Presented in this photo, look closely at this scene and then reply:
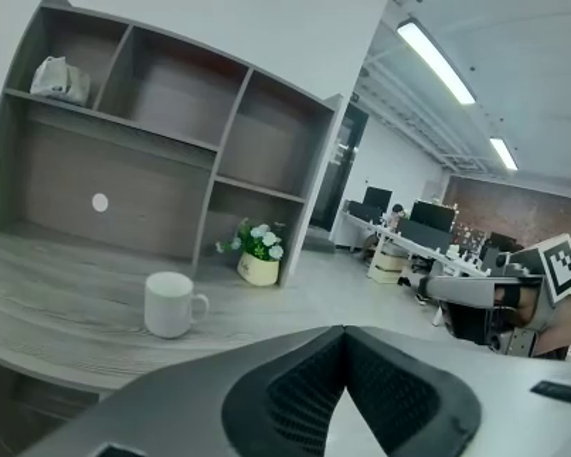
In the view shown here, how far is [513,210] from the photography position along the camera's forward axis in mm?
3074

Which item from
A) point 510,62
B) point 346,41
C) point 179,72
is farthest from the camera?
point 510,62

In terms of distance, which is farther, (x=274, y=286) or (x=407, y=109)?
(x=407, y=109)

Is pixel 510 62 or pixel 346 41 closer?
pixel 346 41

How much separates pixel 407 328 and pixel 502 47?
9.977 ft

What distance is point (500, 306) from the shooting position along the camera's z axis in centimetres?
14.5

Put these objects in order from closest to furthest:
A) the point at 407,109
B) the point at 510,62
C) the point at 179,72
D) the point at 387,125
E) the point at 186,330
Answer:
1. the point at 186,330
2. the point at 179,72
3. the point at 510,62
4. the point at 407,109
5. the point at 387,125

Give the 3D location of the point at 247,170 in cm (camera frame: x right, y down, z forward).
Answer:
(-12.1, -17.6, 66.2)

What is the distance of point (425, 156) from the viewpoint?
4.099 metres

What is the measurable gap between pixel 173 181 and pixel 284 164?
0.336 m

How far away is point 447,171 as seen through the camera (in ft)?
14.576

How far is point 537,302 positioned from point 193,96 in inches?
31.94

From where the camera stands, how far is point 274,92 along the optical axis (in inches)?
22.34

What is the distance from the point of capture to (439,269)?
2360 mm

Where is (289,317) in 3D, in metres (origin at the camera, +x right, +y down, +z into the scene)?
(0.004, 0.227, 0.535)

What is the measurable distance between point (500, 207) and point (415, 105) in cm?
342.2

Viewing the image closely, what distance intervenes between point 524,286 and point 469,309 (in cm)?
7.2

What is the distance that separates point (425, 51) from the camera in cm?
121.1

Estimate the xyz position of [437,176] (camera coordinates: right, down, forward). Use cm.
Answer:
(375.1, -133.2, 436.7)

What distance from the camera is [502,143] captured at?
76.70 inches

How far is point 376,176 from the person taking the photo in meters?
3.872

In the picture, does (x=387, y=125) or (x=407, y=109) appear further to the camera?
(x=387, y=125)

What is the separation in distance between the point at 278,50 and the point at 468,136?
4.178m
